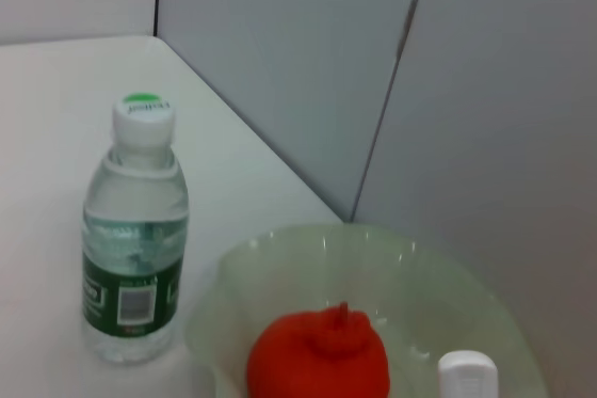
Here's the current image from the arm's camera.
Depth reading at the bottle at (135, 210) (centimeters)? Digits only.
35.4

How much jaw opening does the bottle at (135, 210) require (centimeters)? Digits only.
5.6

